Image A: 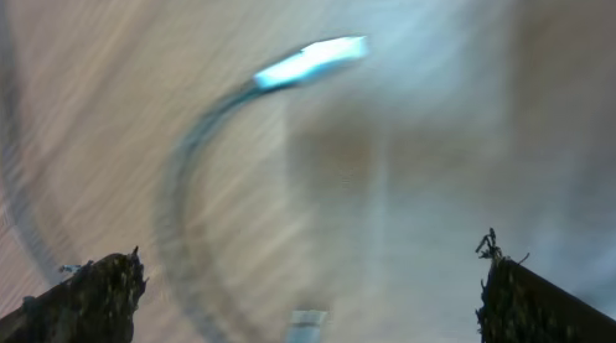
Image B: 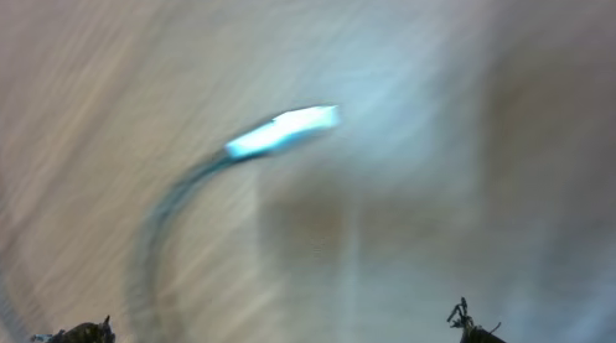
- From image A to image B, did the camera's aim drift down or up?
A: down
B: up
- B: up
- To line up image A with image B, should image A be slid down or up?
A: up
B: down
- B: down
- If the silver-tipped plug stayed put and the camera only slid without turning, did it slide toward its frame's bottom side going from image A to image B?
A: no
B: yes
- A: no
